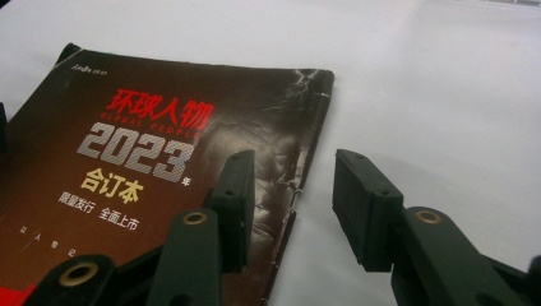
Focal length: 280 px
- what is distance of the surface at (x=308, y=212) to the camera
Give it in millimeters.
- Roughly 130 millimeters.
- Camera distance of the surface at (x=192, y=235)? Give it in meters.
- Roughly 0.062 meters.
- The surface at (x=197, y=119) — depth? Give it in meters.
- Roughly 0.161 meters.
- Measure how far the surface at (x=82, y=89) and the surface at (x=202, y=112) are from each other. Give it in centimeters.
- Roughly 10.7 centimeters.
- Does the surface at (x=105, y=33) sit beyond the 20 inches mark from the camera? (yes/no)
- No.
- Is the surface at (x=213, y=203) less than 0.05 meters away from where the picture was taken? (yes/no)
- No.
